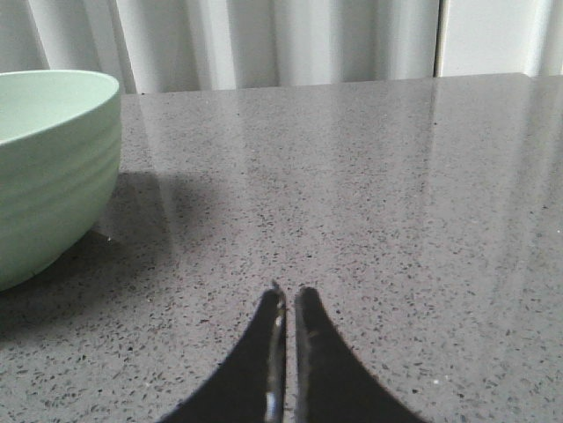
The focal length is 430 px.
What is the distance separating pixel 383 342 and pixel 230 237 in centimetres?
12.5

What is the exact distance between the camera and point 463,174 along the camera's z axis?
0.34 metres

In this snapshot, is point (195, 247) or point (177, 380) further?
point (195, 247)

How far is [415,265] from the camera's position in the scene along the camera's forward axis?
0.804ft

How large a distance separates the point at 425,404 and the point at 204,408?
0.432ft

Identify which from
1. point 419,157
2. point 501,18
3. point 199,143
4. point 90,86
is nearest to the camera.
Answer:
point 90,86

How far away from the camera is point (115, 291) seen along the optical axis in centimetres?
24.1

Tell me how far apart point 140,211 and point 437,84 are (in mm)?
449

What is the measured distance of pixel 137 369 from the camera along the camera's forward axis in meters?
0.19

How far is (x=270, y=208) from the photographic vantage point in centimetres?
31.4

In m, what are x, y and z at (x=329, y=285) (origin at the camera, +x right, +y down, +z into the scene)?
(0.024, 0.045, 0.234)

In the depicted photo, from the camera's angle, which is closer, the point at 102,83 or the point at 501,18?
the point at 102,83

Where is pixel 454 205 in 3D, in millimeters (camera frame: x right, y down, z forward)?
(118, 2, 302)

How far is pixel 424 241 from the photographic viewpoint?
266 mm

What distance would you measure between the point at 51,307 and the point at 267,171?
19.6 cm

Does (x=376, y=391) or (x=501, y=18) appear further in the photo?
(x=501, y=18)

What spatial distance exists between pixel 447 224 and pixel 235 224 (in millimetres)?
141

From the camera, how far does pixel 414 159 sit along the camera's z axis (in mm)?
374

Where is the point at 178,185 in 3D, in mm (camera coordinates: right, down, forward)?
(-89, -14, 358)

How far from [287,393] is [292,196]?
24.2 cm

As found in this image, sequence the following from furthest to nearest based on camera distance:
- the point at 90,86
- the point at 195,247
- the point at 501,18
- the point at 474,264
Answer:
the point at 501,18 > the point at 90,86 > the point at 195,247 > the point at 474,264

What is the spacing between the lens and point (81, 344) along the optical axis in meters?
0.21

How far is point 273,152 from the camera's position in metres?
0.41
